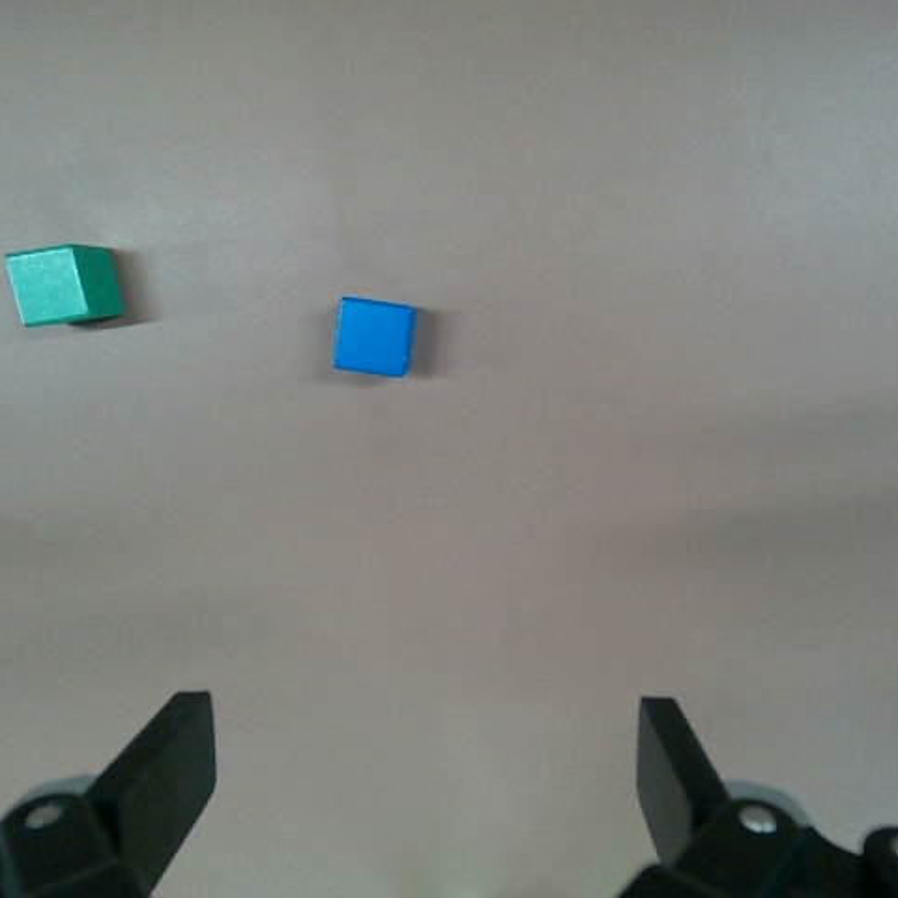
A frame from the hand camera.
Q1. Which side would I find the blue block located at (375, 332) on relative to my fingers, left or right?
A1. left

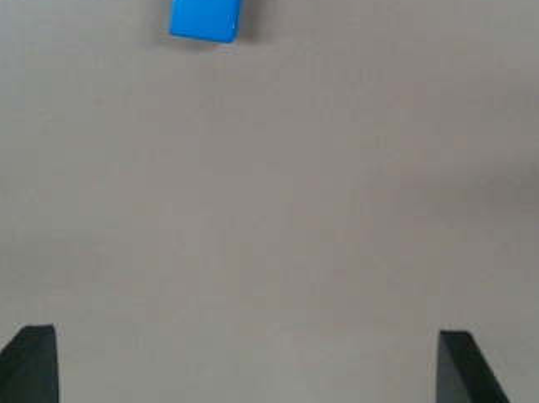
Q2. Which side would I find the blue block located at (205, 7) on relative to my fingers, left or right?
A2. left

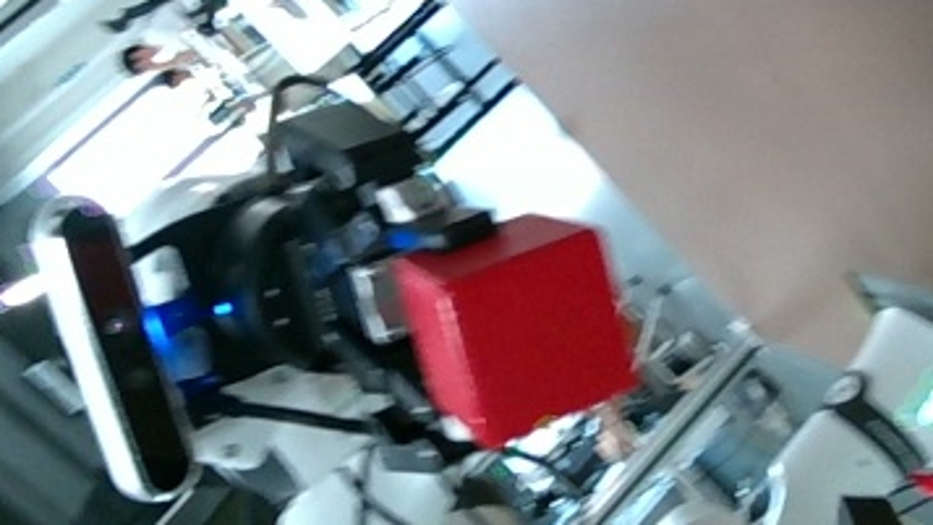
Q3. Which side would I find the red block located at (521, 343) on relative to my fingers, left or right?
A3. left

